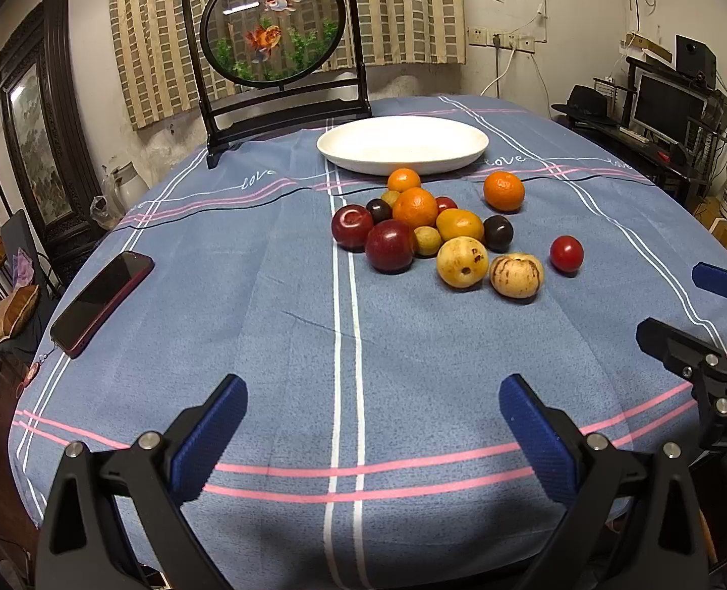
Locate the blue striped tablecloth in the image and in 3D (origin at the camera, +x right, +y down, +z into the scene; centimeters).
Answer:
[271,370], at (-5.9, 4.8, 18.9)

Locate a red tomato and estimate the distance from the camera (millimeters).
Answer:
[566,253], 211 millimeters

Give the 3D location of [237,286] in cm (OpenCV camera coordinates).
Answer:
(-11.0, -0.7, 25.5)

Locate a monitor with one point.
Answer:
[669,108]

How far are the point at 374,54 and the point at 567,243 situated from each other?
3.642ft

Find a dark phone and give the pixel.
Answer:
(102, 295)

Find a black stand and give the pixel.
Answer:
(276,32)

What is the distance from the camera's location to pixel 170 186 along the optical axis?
46.0 cm

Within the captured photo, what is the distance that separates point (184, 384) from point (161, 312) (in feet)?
0.315

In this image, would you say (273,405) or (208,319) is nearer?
(273,405)

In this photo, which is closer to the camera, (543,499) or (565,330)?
(543,499)

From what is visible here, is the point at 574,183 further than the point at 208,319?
Yes

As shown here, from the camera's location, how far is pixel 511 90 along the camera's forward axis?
106.4 cm

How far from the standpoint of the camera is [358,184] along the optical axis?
1.201ft

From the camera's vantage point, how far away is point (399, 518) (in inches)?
4.32

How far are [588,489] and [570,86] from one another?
1.733 metres

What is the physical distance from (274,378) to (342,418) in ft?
0.175

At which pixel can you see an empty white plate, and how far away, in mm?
[401, 143], 458 mm

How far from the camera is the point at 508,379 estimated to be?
0.102m

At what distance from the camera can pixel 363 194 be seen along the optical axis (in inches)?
13.69

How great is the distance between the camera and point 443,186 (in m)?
0.339

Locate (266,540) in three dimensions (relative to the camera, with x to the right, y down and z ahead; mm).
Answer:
(-46, 116, 106)

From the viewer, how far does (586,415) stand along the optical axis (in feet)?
0.427
